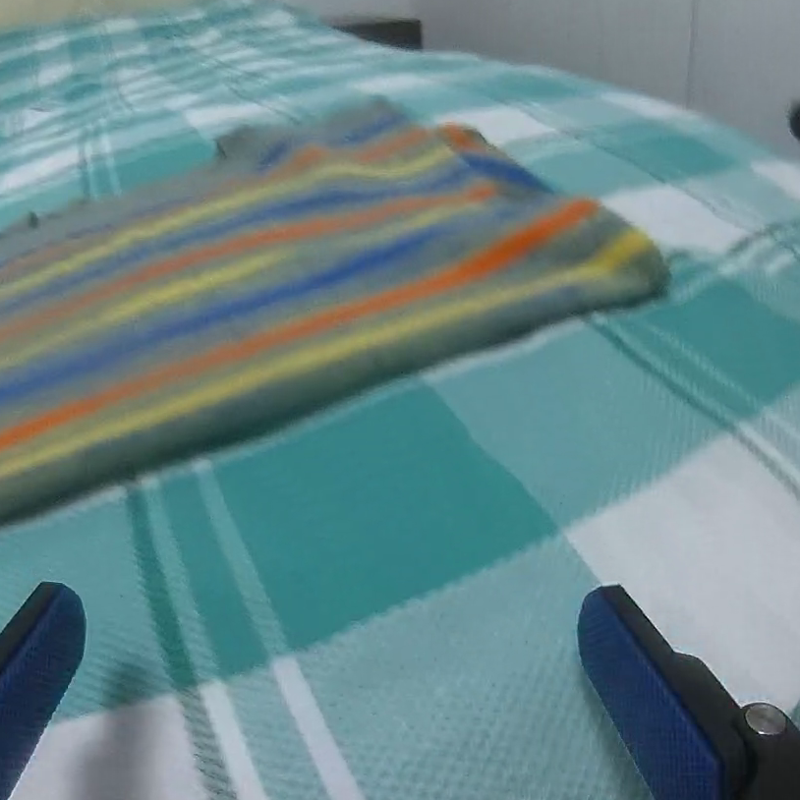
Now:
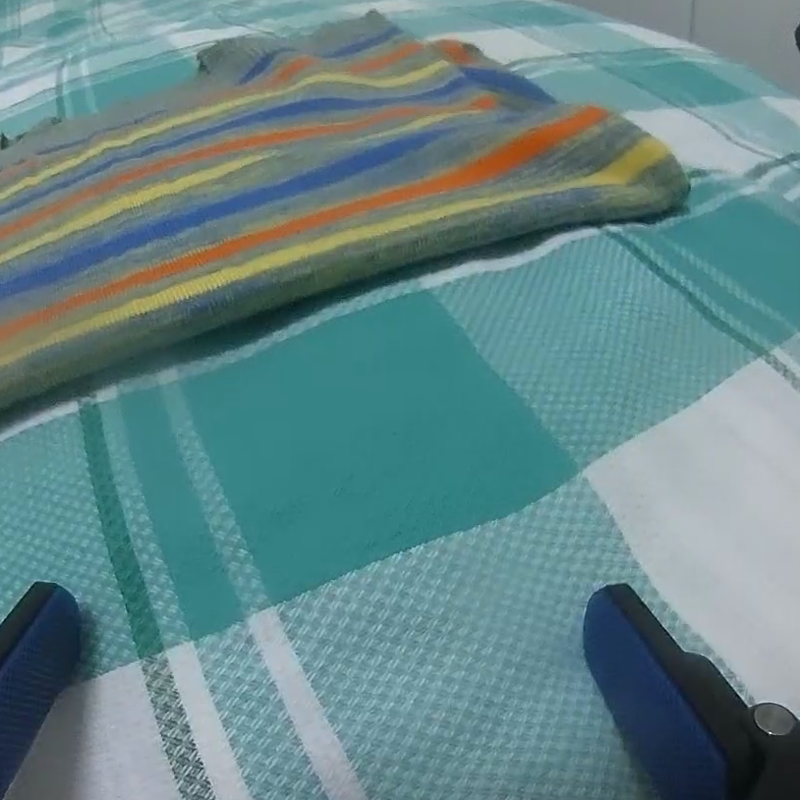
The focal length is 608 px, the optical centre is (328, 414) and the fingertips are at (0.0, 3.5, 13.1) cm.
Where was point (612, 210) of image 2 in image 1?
[596, 301]
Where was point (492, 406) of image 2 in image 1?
[485, 485]
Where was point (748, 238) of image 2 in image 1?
[722, 322]
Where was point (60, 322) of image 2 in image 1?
[103, 414]
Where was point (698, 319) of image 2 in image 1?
[672, 400]
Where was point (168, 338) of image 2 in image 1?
[201, 434]
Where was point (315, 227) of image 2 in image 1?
[329, 327]
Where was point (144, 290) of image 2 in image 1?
[178, 386]
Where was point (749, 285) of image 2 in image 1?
[721, 365]
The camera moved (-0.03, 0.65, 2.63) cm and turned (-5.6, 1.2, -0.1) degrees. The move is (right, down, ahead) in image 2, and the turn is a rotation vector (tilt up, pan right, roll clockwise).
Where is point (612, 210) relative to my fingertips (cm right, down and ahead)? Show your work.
Match in image 1: (596, 301)
Lens distortion: too large to triangulate
Estimated depth ≈ 19.1 cm
Right of the camera ≈ 10.1 cm
Down from the camera ≈ -7.3 cm
From the fingertips = (right, down, depth) - fingertips = (10.1, -7.3, 19.1) - (0.0, 3.5, 13.1) = (10.1, -10.8, 6.0) cm
Would the fingertips close on that exact spot? no
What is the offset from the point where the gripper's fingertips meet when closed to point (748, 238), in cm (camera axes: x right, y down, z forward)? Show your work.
Match in image 1: (722, 322)
Lens distortion: too large to triangulate
Estimated depth ≈ 18.7 cm
Right of the camera ≈ 16.3 cm
Down from the camera ≈ -6.8 cm
From the fingertips = (right, down, depth) - fingertips = (16.3, -6.8, 18.7) - (0.0, 3.5, 13.1) = (16.3, -10.3, 5.6) cm
Would the fingertips close on that exact spot? no
